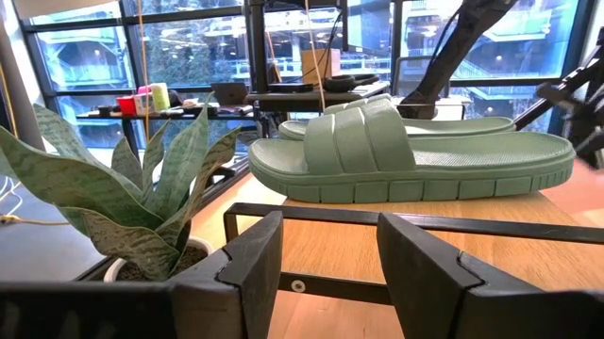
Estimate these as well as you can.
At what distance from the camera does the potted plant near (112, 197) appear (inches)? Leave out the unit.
8.6

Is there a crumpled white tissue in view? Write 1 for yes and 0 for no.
0

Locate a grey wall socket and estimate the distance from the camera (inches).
not in this picture

